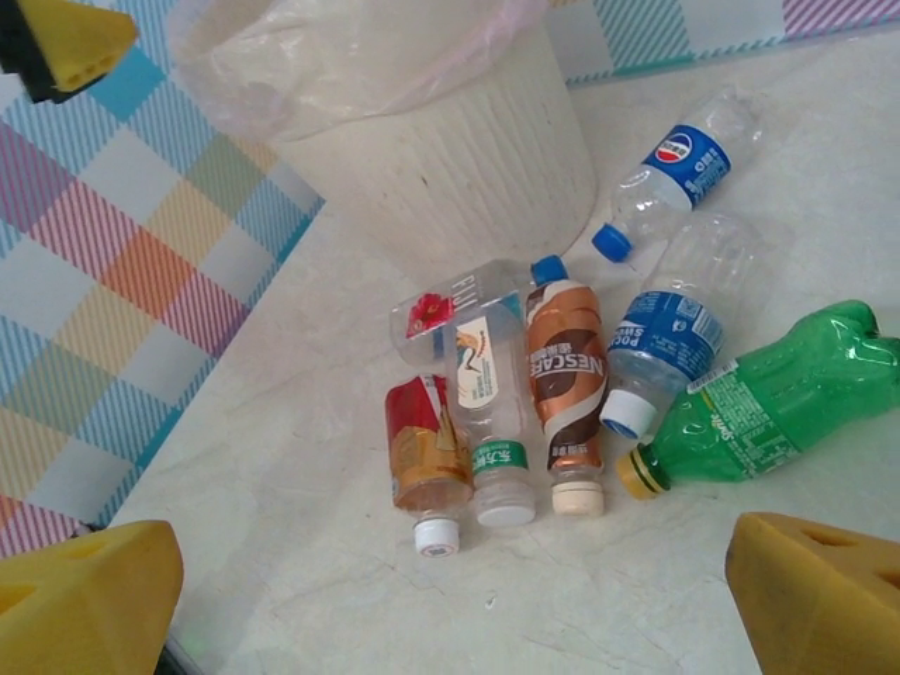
**Starting above the blue-labelled bottle near (667, 338), does the gripper need to move right in the image to reach the red-labelled bottle near (422, 459)?**
No

**Would the blue-labelled bottle near (667, 338) be on the left or right hand side of a person looking over the camera's shoulder?**
Right

**If the Pepsi bottle near (677, 168) were moved to the other side of the red-labelled bottle near (422, 459), which way would it travel in the picture, left or right?**
Left

**Reading the camera's view from left to right, is the gripper reached after the Pepsi bottle near (677, 168)?**
No

